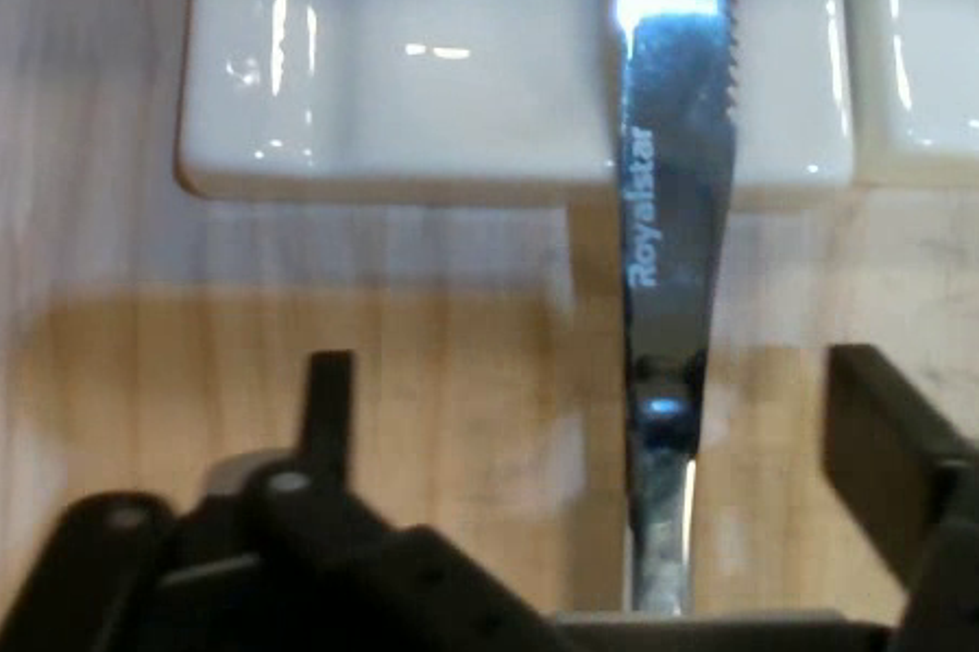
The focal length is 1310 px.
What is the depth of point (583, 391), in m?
0.221
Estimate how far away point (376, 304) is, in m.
0.225
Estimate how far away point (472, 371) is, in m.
0.223
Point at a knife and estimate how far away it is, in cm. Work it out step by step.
Position in the image: (674, 1)
Edge pixels: (621, 134), (734, 131)
Apparent size = sqrt((734 - 621)^2 + (134 - 131)^2) = 113 px
Physical size: about 1.7 cm
Distance = focal length * physical size / apparent size = 1310 * 1.7 / 113 = 19.7 cm
